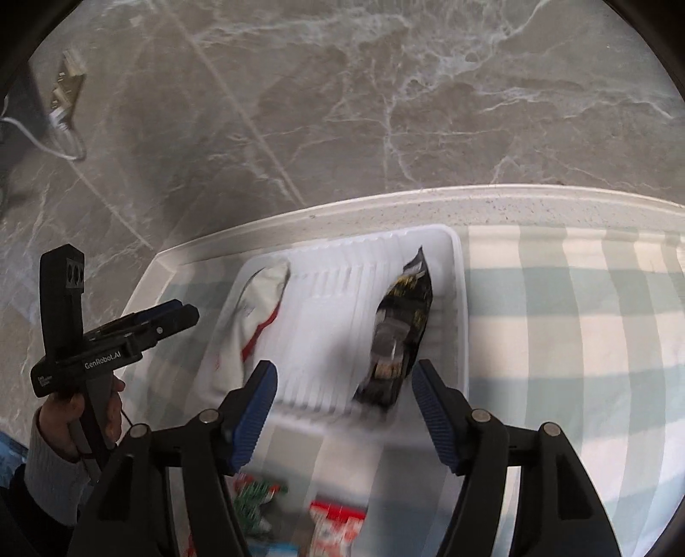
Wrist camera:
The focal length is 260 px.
[request] Compute the depth of the black snack packet at (397, 334) in camera coordinates.
[reply] About 19.5 centimetres.
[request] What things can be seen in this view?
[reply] There is a white ribbed tray, several snack packets, a checked cloth, a grey marbled floor, a hand and black gripper parts.
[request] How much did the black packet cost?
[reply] The photo can't show what the packet cost.
[request] Please report the distance between the lens and the white snack packet at (252, 326).
[reply] About 28.1 centimetres.
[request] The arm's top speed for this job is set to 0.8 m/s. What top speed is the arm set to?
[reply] 0.8 m/s
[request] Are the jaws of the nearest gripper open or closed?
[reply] They are open.
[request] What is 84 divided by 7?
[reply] 84 divided by 7 is 12.
[request] Which of these is closer to the viewer: the white ribbed tray at (334, 300) or the green packet at (252, 501)?
[reply] The green packet.
